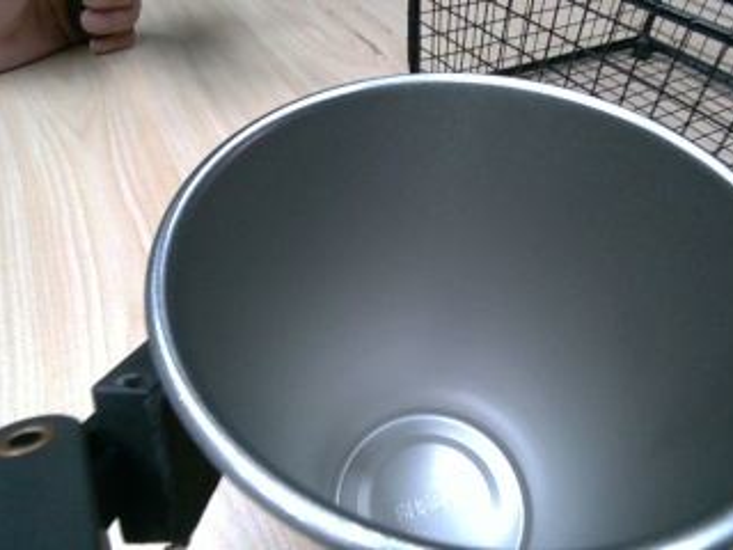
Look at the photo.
viewer distance to point column 175, row 145 - 27.6 centimetres.
depth of point column 122, row 342 - 19.0 centimetres.
point column 95, row 232 depth from viewpoint - 23.1 centimetres.
further back: point column 154, row 193 or point column 246, row 509 - Point column 154, row 193.
distance between point column 246, row 509 and point column 122, row 342 - 8.2 centimetres.
point column 461, row 221 camera distance - 10.3 centimetres.
